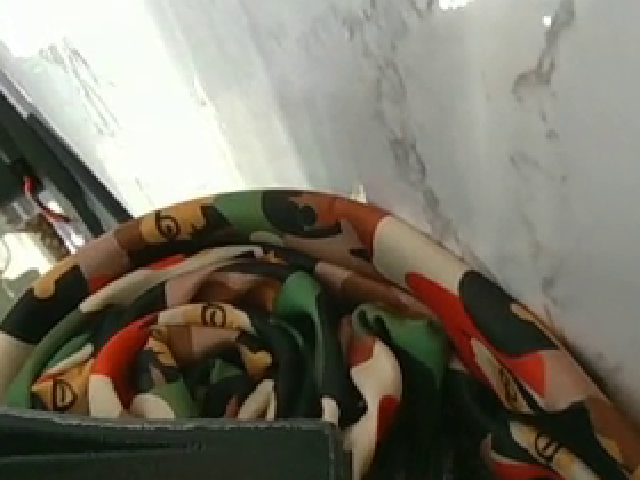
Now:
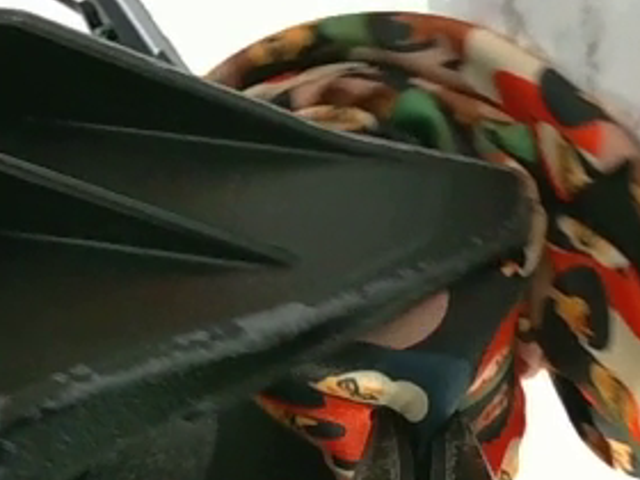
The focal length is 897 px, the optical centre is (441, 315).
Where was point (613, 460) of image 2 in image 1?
out of view
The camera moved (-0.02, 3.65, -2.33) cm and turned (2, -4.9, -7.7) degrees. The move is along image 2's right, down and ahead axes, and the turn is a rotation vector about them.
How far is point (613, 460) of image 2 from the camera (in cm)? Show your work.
Same point in image 1: out of view, so can't triangulate
Depth by eye ≈ 15.8 cm
